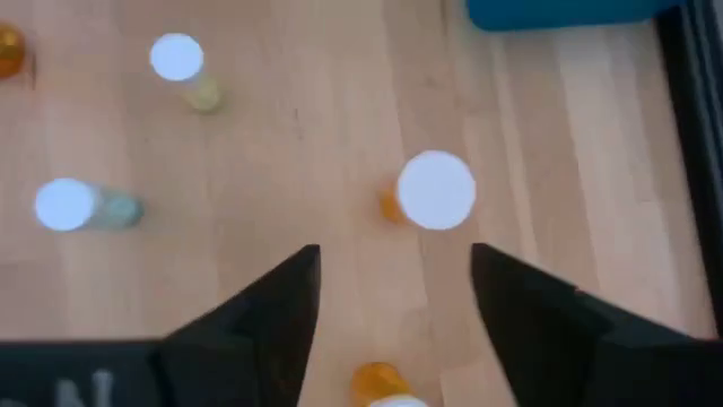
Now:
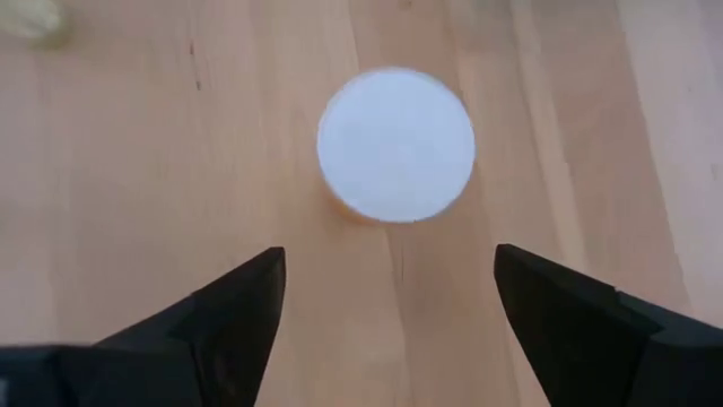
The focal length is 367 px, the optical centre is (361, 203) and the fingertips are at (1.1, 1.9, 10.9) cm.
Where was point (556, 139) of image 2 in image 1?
[522, 174]
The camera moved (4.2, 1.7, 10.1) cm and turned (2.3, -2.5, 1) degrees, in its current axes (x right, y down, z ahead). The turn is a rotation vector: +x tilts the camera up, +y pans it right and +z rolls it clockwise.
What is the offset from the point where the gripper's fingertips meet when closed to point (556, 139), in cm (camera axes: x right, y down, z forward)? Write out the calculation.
Match in image 1: (522, 174)
Lens distortion: small
Without the rotation = (522, 174) rotated by (-2.3, 2.5, -1) degrees = (541, 185)
Shift in y = 185 - 139 = 46 px
Pixels from centre = 185 - 203 = -18 px
Depth = (focal length * move down - pixels from centre * move ahead) / shift = (367 * 1.7 - (-18) * 10.1) / 46 = (623.9 - (-181.8)) / 46 = 805.7 / 46 = 17.5 cm
Right of the camera = (x - centre x) * depth / focal length = (556 - 361) * 17.5 / 367 = 9.3 cm
Down from the camera = (y - centre y) * depth / focal length = (139 - 203) * 17.5 / 367 = -3.1 cm
Offset = (right, down, depth) - fingertips = (9.3, -3.1, 17.5) - (1.1, 1.9, 10.9) = (8.2, -5.0, 6.6) cm
Between the fingers? no
